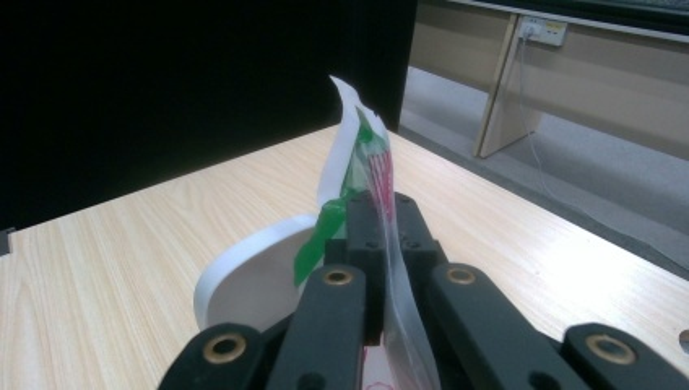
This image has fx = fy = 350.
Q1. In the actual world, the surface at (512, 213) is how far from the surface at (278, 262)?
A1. 383 millimetres

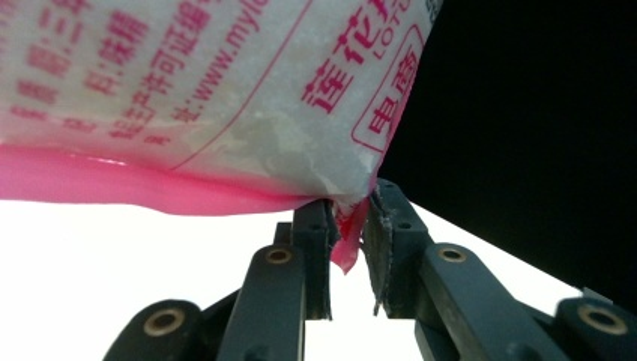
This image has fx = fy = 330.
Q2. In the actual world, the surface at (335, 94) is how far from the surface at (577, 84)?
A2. 282 millimetres

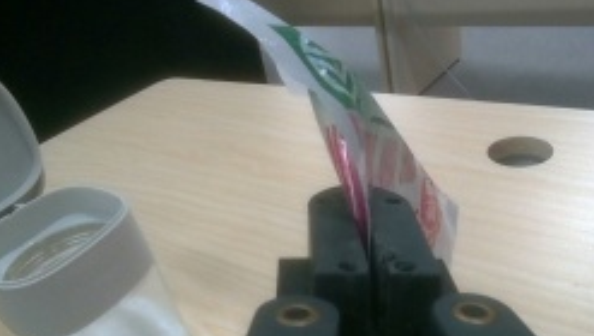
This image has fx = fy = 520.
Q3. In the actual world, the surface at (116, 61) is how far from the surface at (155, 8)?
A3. 180 millimetres

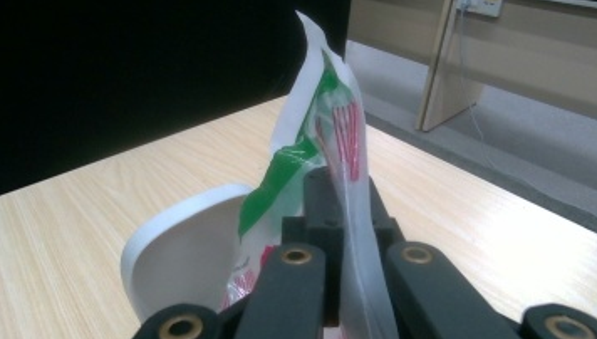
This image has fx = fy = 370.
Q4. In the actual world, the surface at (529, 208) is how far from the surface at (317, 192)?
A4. 427 millimetres

